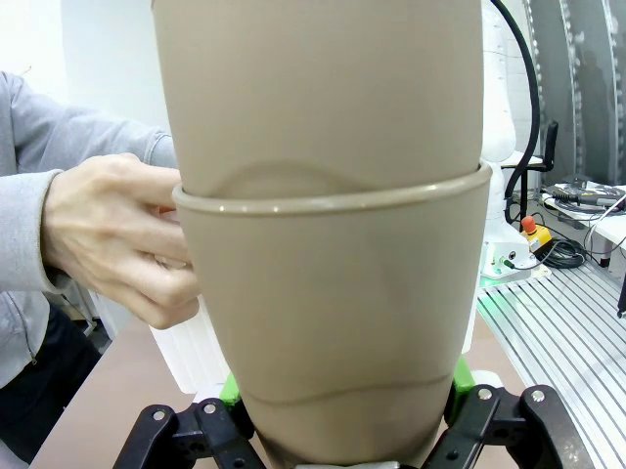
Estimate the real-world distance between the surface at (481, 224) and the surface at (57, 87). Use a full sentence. In the real scene, the surface at (481, 224) and the surface at (57, 87) are separated by 2.123m, point to point.
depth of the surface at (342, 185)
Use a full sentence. The surface at (342, 185) has a depth from the camera of 0.061m.
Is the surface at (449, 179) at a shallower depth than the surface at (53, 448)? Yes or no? yes
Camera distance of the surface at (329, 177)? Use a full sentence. The camera's distance to the surface at (329, 177) comes out to 0.060m.
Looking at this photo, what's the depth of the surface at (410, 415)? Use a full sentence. From the look of it, the surface at (410, 415) is 0.088m from the camera.
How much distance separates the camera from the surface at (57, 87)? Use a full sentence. The surface at (57, 87) has a depth from the camera of 1.417m.
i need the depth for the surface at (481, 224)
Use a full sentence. The camera's distance to the surface at (481, 224) comes out to 0.073m.
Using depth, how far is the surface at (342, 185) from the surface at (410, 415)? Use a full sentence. A straight line from the surface at (342, 185) to the surface at (410, 415) would be 0.068m long.
